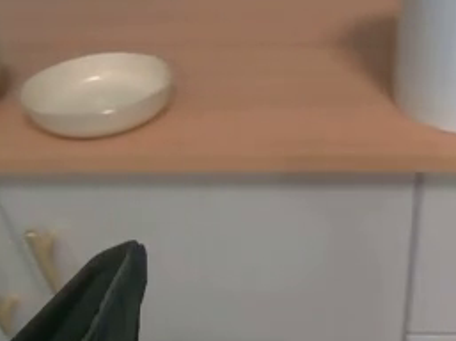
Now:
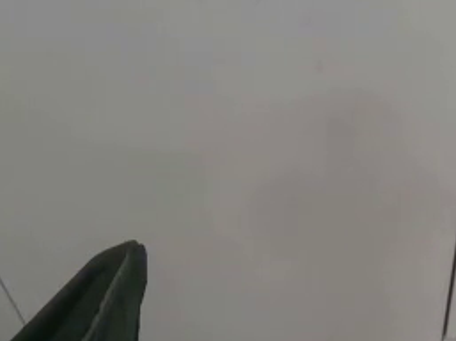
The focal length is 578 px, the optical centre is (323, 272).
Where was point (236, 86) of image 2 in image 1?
[263, 320]
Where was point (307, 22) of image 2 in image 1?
[305, 295]
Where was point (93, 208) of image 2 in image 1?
out of view
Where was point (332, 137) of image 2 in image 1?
out of view
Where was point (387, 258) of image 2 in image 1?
out of view
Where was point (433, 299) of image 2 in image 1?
out of view
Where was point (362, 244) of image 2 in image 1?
out of view
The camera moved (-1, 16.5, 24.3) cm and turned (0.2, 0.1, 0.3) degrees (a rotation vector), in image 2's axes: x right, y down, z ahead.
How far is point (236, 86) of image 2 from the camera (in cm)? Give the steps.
In image 1: (263, 320)
Lens distortion: small
Without the rotation = (263, 320) rotated by (-0.2, -0.1, -0.3) degrees = (262, 322)
Disparity in y = 322 - 86 = 236 px
Pixels from centre = 322 - 272 = 50 px
Depth = (focal length * move down - pixels from centre * move ahead) / disparity = (578 * 16.5 - 50 * 24.3) / 236 = (9537 - 1215) / 236 = 8322 / 236 = 35.3 cm
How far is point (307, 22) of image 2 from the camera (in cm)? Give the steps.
In image 1: (305, 295)
Lens distortion: small
Without the rotation = (305, 295) rotated by (-0.2, -0.1, -0.3) degrees = (304, 297)
Disparity in y = 297 - 22 = 275 px
Pixels from centre = 297 - 272 = 25 px
Depth = (focal length * move down - pixels from centre * move ahead) / disparity = (578 * 16.5 - 25 * 24.3) / 275 = (9537 - 607.5) / 275 = 8929.5 / 275 = 32.5 cm
